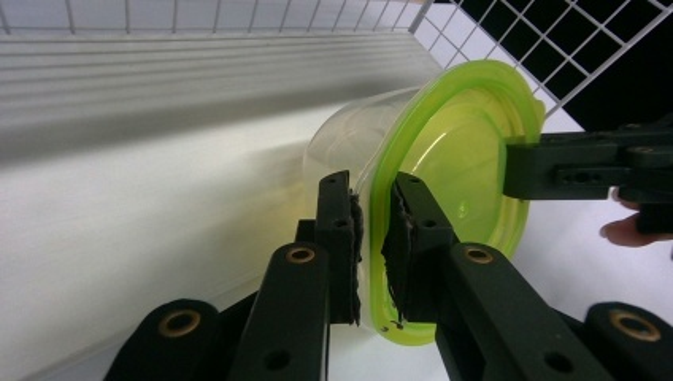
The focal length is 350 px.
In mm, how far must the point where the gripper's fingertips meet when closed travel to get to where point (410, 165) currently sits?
36

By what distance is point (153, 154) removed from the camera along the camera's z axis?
0.16 meters

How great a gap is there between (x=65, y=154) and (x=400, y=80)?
0.23 meters

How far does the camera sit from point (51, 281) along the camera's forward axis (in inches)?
4.60

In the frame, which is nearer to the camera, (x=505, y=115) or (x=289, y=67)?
(x=505, y=115)

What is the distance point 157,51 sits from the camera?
19.5 centimetres

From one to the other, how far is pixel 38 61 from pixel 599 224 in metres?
0.42

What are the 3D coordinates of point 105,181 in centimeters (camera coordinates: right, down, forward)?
(-9.6, -0.4, 14.3)

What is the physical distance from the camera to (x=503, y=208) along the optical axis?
0.16m

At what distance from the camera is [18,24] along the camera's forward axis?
6.58 inches

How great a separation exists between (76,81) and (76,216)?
0.242 ft

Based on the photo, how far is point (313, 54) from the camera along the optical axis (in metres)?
0.26

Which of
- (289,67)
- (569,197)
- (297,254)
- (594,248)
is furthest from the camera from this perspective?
(594,248)

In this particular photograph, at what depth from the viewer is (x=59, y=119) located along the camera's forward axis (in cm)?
14.9

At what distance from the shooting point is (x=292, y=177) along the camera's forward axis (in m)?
0.18

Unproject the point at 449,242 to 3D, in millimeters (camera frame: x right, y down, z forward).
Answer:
(25, 11, 77)

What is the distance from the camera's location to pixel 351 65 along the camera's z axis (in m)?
0.27

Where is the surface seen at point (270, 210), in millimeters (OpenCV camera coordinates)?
(-32, 9, 168)

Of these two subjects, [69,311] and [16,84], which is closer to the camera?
[69,311]

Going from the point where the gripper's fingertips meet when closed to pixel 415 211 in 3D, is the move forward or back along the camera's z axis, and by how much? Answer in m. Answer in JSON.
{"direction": "back", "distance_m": 0.031}

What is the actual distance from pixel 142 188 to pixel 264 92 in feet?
0.31

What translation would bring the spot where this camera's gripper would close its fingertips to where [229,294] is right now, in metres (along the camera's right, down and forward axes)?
(-0.053, 0.035, 0.026)

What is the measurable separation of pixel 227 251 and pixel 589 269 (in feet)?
0.91

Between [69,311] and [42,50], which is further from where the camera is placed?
[42,50]

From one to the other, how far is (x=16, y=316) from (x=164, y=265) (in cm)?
4.4

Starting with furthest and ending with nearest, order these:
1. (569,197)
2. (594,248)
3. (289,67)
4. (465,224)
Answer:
1. (594,248)
2. (289,67)
3. (465,224)
4. (569,197)

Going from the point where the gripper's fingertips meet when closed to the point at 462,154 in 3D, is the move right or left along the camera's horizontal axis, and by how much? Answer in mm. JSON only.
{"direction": "right", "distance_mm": 44}
